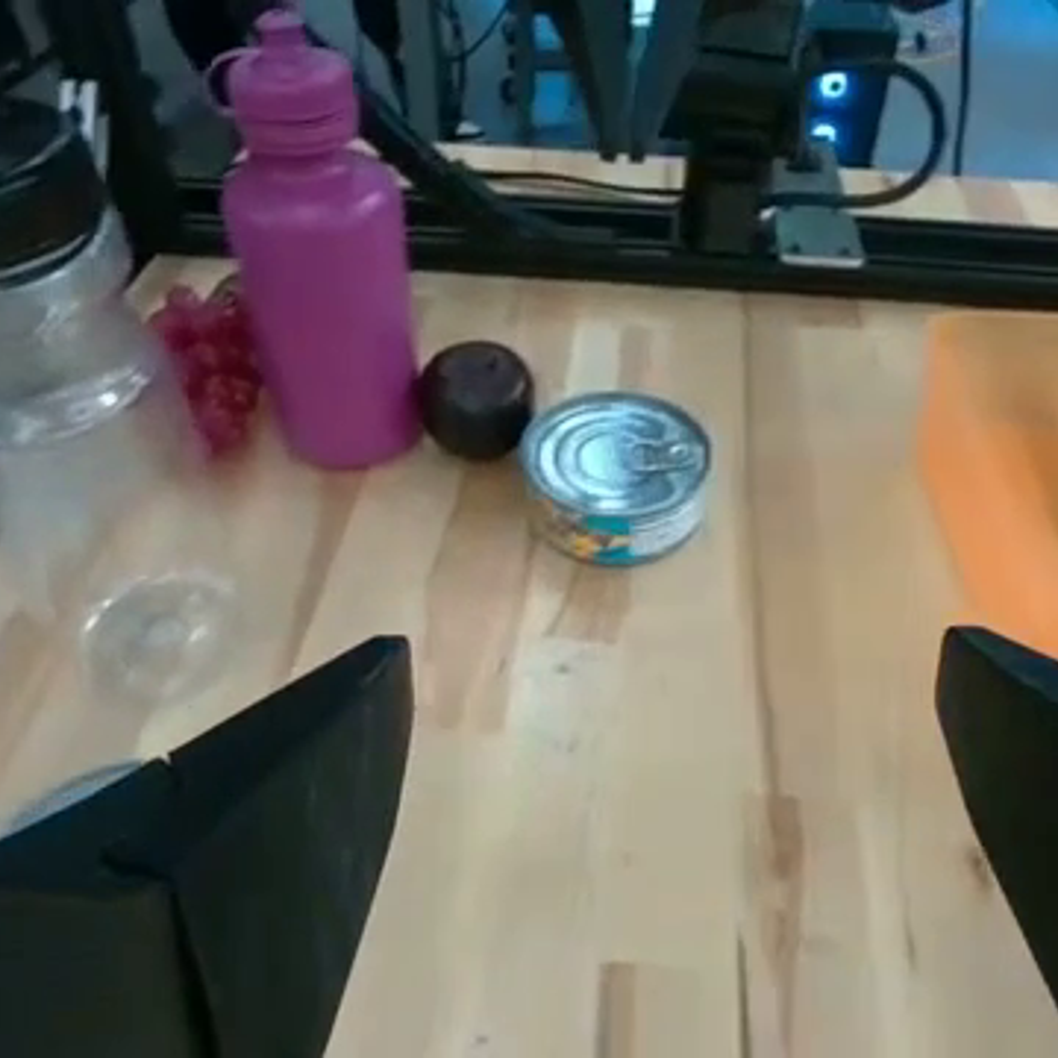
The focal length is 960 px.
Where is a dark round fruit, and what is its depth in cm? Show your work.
Location: (477, 380)
Edges: (476, 342), (476, 459)
Apparent size = 459 - 342 = 117 px
Actual size: about 5.5 cm
Distance from the camera = focal length * actual size / apparent size = 960 * 5.5 / 117 = 45.1 cm
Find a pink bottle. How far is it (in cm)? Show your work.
Location: (312, 201)
Edges: (239, 259), (402, 217)
Apparent size = sqrt((402 - 239)^2 + (259 - 217)^2) = 168 px
Actual size: about 6.9 cm
Distance from the camera = focal length * actual size / apparent size = 960 * 6.9 / 168 = 39.4 cm
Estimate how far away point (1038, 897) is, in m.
0.09
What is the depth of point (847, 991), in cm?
29.7
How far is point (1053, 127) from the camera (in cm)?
286.9
